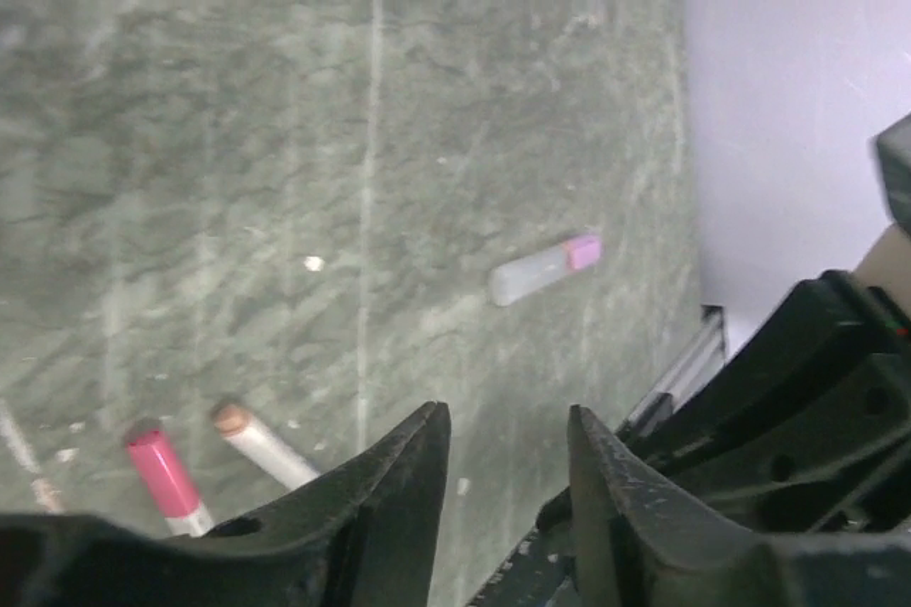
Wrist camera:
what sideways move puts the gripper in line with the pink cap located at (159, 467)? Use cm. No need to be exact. left 12
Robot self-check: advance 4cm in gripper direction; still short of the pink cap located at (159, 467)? no
